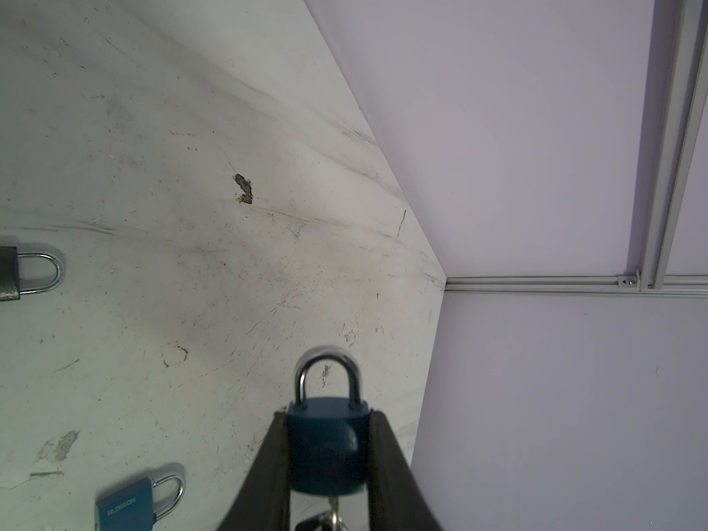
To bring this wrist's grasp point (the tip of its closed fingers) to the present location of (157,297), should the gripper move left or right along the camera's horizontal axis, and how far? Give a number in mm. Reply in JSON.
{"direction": "left", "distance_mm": 161}

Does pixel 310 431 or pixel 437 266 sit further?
pixel 437 266

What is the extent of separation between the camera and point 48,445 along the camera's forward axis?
0.19 metres

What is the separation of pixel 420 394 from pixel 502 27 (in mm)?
615

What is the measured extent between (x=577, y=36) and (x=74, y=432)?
0.62 m

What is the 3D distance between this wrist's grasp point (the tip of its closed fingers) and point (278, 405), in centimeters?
28.7

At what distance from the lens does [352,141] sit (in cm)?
48.9

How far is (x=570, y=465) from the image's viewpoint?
22.45 inches

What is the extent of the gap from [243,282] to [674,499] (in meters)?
0.71

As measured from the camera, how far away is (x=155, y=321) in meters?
0.24

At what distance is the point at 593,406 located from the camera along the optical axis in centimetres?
59.8

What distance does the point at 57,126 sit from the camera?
19.4 centimetres

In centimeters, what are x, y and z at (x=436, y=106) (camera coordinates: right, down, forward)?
(13.1, -24.1, 49.4)

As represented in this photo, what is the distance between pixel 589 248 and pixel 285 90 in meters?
0.64

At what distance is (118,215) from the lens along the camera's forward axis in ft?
0.73

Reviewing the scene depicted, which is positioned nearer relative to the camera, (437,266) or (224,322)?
(224,322)

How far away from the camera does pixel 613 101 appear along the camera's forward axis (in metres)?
0.42

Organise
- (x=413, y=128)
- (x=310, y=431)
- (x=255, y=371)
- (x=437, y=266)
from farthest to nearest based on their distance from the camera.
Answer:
(x=437, y=266) → (x=413, y=128) → (x=255, y=371) → (x=310, y=431)

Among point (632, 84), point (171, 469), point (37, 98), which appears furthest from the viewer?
point (632, 84)

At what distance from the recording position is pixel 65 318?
0.641ft

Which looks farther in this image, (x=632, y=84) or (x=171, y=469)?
(x=632, y=84)

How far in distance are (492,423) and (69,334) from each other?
2.374 ft

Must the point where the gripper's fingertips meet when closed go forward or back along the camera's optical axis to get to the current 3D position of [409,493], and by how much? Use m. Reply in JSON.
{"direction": "back", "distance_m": 0.030}

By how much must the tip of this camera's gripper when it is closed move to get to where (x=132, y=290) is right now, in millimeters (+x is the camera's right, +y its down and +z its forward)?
(-172, -31, 135)

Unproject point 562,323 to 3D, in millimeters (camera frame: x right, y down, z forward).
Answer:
(453, 119, 695)

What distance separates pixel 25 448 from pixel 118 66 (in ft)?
0.88

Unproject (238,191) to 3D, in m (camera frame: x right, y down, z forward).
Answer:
(-0.126, -0.075, 0.312)
